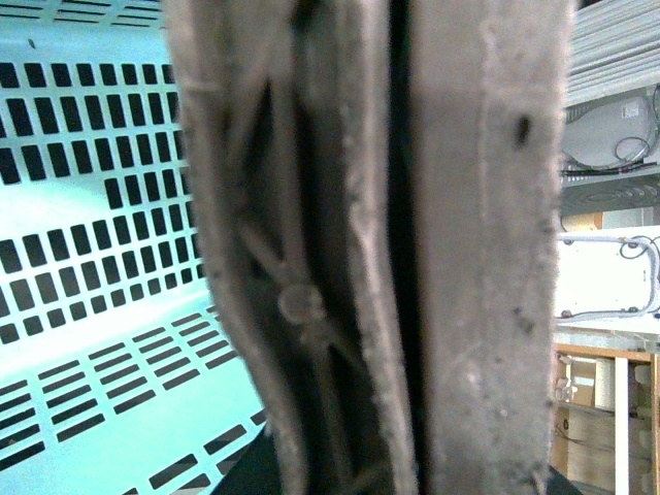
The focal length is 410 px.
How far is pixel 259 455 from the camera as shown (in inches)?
2.44

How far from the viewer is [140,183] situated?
14.8 centimetres

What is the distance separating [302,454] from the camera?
0.060 m

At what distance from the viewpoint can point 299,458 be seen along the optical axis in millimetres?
60

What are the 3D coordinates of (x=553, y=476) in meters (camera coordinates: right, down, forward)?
(0.032, 0.032, 0.058)

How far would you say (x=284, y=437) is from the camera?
62mm

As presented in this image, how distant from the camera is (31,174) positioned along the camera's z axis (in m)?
0.126

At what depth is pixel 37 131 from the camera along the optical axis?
4.91 inches

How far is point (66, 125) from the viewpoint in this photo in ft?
0.422

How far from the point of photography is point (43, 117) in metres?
0.125
